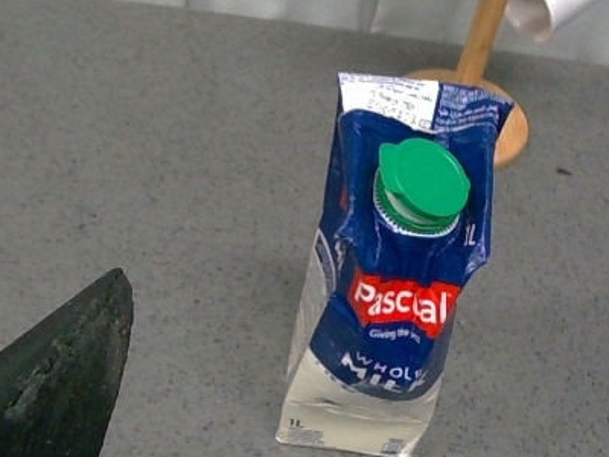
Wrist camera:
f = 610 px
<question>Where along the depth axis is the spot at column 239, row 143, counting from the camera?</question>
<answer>19.5 inches</answer>
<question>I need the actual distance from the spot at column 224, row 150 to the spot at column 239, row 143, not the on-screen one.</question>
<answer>0.6 inches</answer>
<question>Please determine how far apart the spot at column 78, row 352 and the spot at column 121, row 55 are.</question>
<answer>20.8 inches</answer>
